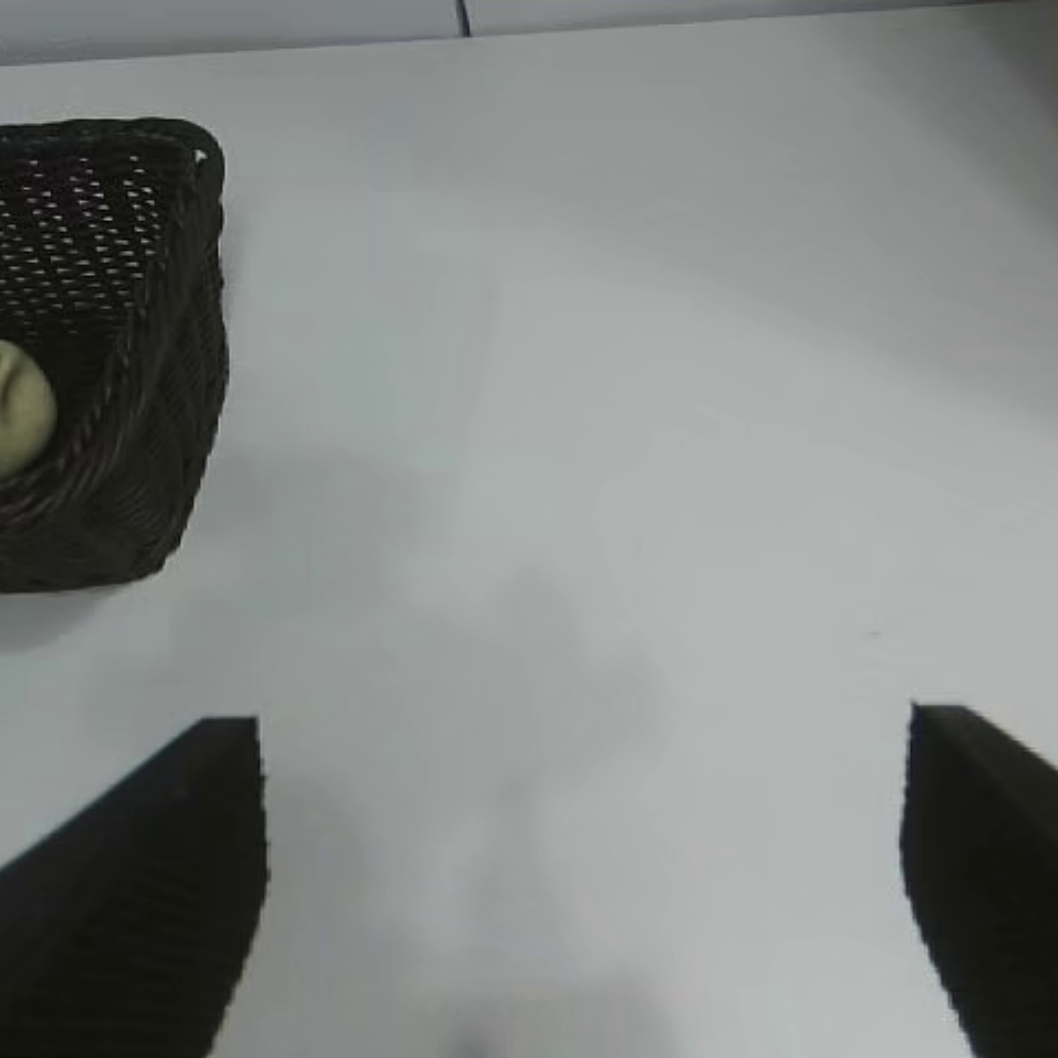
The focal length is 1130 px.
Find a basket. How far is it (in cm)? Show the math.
Pixel: (65, 241)
Opposite edges: (37, 126), (37, 589)
Apparent span = 589 - 126 = 463 px
True span ≈ 18.3 cm
Depth = focal length × true span / apparent span = 1130 × 18.3 / 463 = 44.7 cm
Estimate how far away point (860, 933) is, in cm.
31.7
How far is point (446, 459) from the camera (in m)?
0.448
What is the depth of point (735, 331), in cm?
48.3
